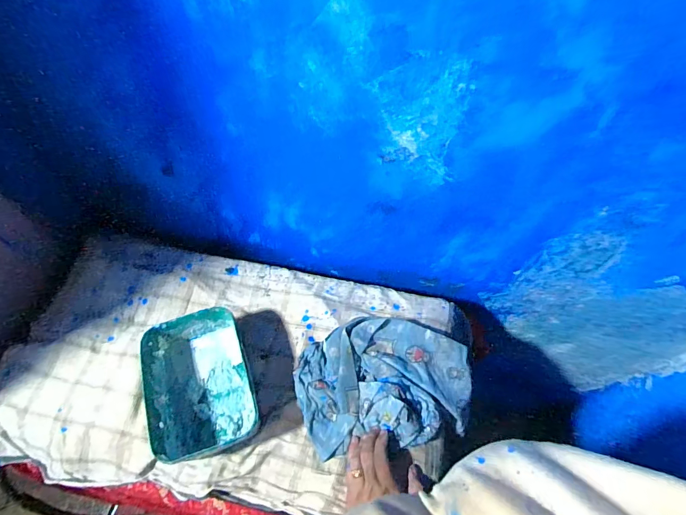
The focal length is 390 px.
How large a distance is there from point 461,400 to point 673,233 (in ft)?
1.25

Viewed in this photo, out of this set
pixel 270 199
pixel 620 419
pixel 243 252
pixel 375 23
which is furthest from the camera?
pixel 620 419

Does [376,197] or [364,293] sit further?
[364,293]

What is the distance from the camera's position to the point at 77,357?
641 mm

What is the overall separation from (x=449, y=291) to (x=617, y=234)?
1.009 ft

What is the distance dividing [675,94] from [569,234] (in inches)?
9.17

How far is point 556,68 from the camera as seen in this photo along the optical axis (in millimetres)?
392

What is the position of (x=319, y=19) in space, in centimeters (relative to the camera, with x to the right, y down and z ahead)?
(-2.4, -24.4, 39.9)

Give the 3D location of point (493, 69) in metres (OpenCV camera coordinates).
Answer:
(0.156, -0.195, 0.404)

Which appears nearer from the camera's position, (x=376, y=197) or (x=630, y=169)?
(x=630, y=169)

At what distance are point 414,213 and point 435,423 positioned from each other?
32.4 cm

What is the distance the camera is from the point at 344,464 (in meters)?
0.57

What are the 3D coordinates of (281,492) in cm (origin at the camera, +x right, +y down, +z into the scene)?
(-9.1, 34.8, 57.7)

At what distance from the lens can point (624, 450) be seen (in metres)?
0.95

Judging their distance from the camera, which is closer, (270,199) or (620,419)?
(270,199)

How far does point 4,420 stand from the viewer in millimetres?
638

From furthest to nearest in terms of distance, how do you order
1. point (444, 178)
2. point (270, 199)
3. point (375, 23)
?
1. point (270, 199)
2. point (444, 178)
3. point (375, 23)

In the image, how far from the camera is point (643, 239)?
56.0cm

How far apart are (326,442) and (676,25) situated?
0.62 meters

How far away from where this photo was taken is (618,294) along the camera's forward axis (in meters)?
0.68

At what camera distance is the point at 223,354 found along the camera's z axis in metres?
0.65

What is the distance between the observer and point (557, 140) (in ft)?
1.53

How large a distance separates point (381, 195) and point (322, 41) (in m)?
0.26
